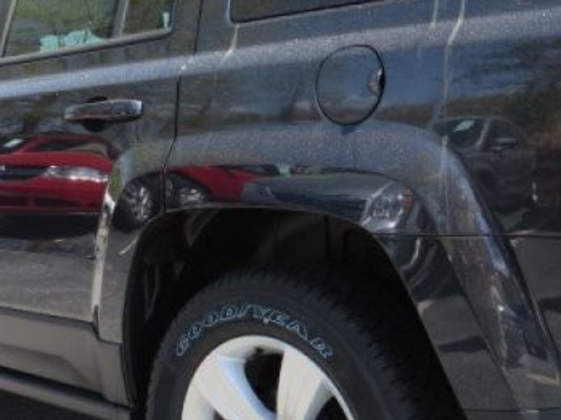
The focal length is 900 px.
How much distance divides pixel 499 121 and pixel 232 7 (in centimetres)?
87

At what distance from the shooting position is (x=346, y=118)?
1.92 metres

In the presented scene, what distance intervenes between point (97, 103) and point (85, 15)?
1.42ft

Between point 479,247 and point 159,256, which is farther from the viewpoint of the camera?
point 159,256

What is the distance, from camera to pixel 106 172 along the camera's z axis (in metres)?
2.45

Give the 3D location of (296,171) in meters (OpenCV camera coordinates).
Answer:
(0.04, -0.09, 1.98)

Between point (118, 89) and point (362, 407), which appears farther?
point (118, 89)

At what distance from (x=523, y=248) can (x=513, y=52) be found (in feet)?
1.24

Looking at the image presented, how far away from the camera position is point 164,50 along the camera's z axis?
243cm

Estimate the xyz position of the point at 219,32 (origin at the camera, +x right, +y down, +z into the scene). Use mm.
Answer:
(-158, -457, 2300)

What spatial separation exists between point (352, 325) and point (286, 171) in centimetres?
37

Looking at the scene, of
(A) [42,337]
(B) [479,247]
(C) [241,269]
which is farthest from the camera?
(A) [42,337]

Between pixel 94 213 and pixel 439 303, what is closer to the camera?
pixel 439 303

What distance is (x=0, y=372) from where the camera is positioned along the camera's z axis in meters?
2.98

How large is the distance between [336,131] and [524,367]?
2.03 feet

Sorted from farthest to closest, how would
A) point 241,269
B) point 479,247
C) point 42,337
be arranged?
1. point 42,337
2. point 241,269
3. point 479,247

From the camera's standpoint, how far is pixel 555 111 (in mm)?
1653

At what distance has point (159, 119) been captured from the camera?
92.4 inches

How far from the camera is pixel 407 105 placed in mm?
1833

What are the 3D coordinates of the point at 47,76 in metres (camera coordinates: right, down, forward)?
(-0.72, -0.41, 2.76)

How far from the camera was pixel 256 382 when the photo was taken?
2225 mm

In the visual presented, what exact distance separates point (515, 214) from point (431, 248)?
18 centimetres

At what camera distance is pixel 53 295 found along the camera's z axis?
2658mm
